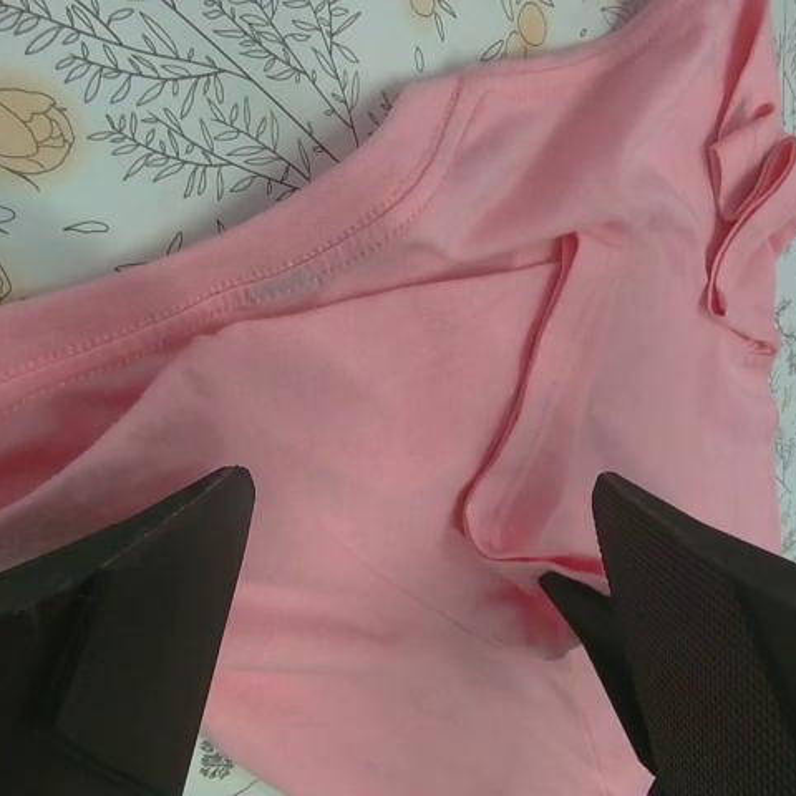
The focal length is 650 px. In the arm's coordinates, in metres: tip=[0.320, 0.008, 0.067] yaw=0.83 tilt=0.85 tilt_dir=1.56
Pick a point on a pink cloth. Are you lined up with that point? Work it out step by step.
Pink cloth: at (514, 305)
Spot straight below the gripper: (315, 425)
Error right in the image: about 0.071 m
Error up in the image: about 0.027 m
Image right, in the arm's axes = (cos(yaw), sin(yaw)) = (cos(0.83), sin(0.83)) = (0.675, 0.738)
Image up, in the arm's axes = (-sin(yaw), cos(yaw)) = (-0.738, 0.675)
Move = error right * image right + error up * image up = 0.071 * (0.675, 0.738) + 0.027 * (-0.738, 0.675) = (0.028, 0.071) m
New position = tip + move = (0.320, 0.008) + (0.028, 0.071) = (0.348, 0.079) m
Length of the move = sqrt(0.028^2 + 0.071^2) = 0.076 m
Lined up (within 0.02 m)? 0.076 >= 0.02, so no
